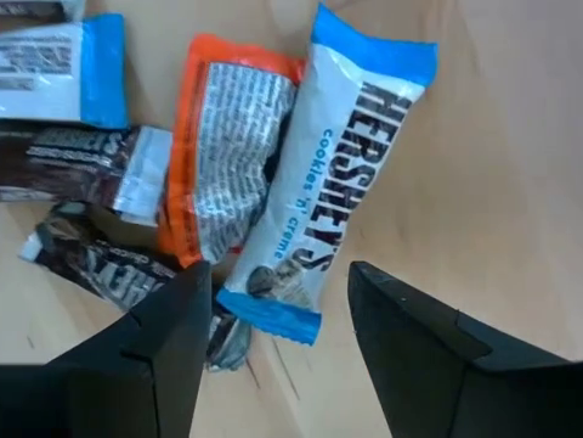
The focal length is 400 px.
### Nudge the blue-and-white bar a little rightward in the picture: are the orange wrapper and the blue-and-white bar then closer together or further apart?
further apart

### If the image is cropped to the columns between its left edge and the orange wrapper's center, is the blue-and-white bar's center inside the crop?
no

